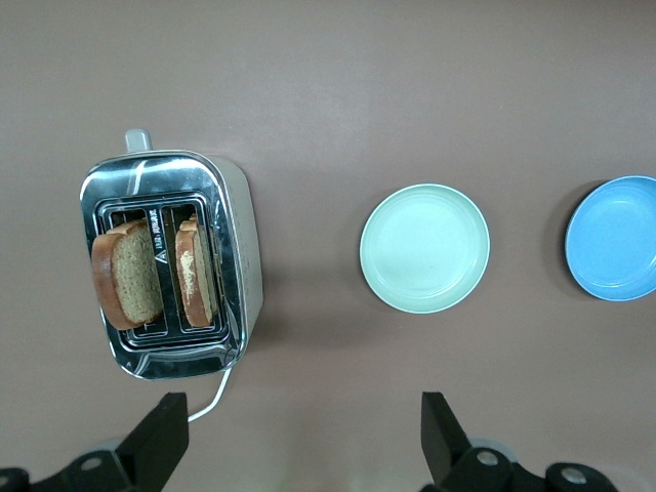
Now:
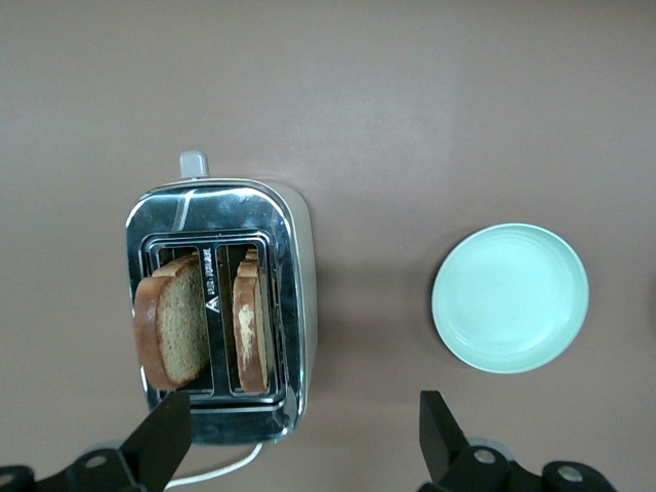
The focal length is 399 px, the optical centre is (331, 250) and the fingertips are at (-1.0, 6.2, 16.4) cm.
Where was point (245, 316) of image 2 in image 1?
[186, 260]
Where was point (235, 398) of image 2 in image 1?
[185, 335]
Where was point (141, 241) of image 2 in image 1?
[95, 206]
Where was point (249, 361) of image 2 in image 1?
[192, 296]
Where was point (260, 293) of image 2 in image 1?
[201, 245]
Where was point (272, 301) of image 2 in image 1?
[211, 253]
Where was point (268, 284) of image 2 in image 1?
[207, 238]
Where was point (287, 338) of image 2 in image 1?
[226, 282]
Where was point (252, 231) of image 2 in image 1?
[190, 193]
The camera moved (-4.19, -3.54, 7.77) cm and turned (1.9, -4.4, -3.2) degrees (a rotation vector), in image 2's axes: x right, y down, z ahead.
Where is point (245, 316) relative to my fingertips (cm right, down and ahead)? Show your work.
Match in image 1: (186, 260)
Lens distortion: small
With the camera's turn undone = (186, 260) rotated by (-1.9, 4.4, 3.2) degrees = (219, 266)
Shift in y = 266 - 316 = -50 px
Pixels from centre = 266 - 250 = 16 px
Depth = (focal length * move down - pixels from centre * move ahead) / shift = (399 * (-3.54) - 16 * 7.77) / (-50) = (-1412.46 - 124.32) / (-50) = -1536.78 / (-50) = 30.7 cm
Right of the camera = (x - centre x) * depth / focal length = (245 - 331) * 30.7 / 399 = -6.6 cm
Down from the camera = (y - centre y) * depth / focal length = (316 - 250) * 30.7 / 399 = 5.1 cm
Offset = (right, down, depth) - fingertips = (-6.6, 5.1, 30.7) - (-1.0, 6.2, 16.4) = (-5.6, -1.1, 14.3) cm
Between the fingers? no
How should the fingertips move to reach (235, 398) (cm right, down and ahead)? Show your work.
Match in image 1: (185, 335)
Lens distortion: small
With the camera's turn undone = (185, 335) rotated by (-1.9, 4.4, 3.2) degrees = (213, 339)
Shift in y = 339 - 398 = -59 px
Pixels from centre = 339 - 250 = 89 px
Depth = (focal length * move down - pixels from centre * move ahead) / shift = (399 * (-3.54) - 89 * 7.77) / (-59) = (-1412.46 - 691.53) / (-59) = -2103.99 / (-59) = 35.7 cm
Right of the camera = (x - centre x) * depth / focal length = (235 - 331) * 35.7 / 399 = -8.6 cm
Down from the camera = (y - centre y) * depth / focal length = (398 - 250) * 35.7 / 399 = 13.2 cm
Offset = (right, down, depth) - fingertips = (-8.6, 13.2, 35.7) - (-1.0, 6.2, 16.4) = (-7.6, 7.0, 19.3) cm
Between the fingers? no
